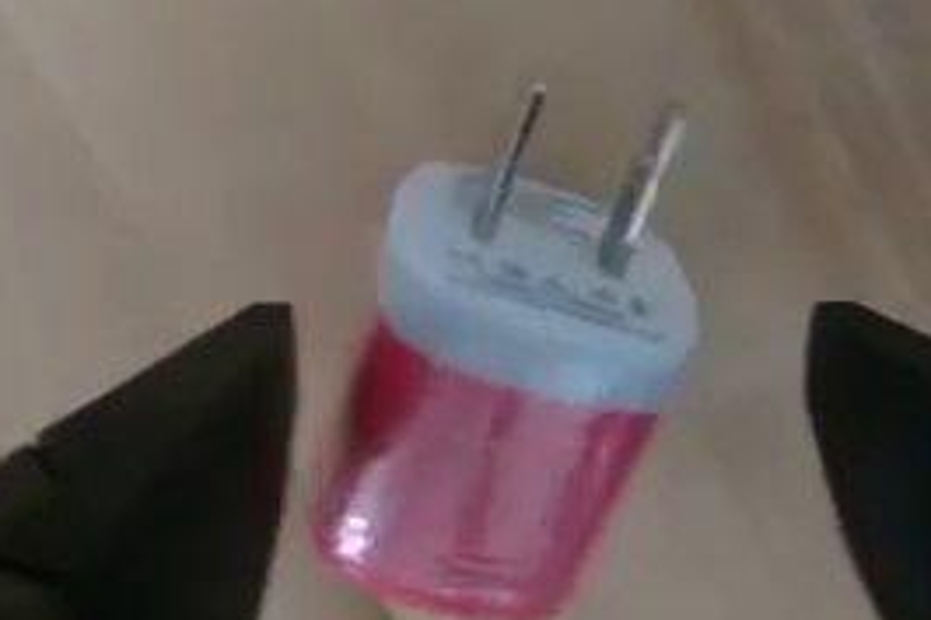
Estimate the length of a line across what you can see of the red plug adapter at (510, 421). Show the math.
Real size ≈ 4.1 cm
Endpoints: (465, 618), (564, 192)
Size in pixels = sqrt((564 - 465)^2 + (618 - 192)^2) = 437 px
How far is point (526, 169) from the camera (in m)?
0.119
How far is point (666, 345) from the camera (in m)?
0.096
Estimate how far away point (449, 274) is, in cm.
9.4
